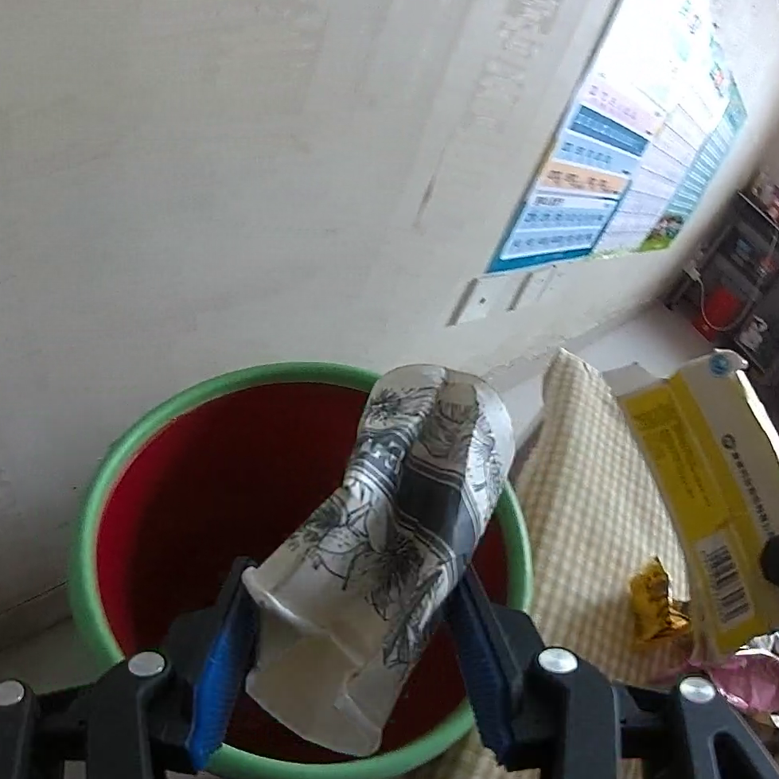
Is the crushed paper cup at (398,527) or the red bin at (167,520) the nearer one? It looks like the crushed paper cup is nearer.
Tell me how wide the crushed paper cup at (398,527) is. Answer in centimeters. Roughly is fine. 3 centimeters, roughly.
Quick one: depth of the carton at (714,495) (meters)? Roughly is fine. Maybe 0.15 meters.
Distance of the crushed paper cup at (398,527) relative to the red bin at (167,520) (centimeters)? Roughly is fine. approx 26 centimeters
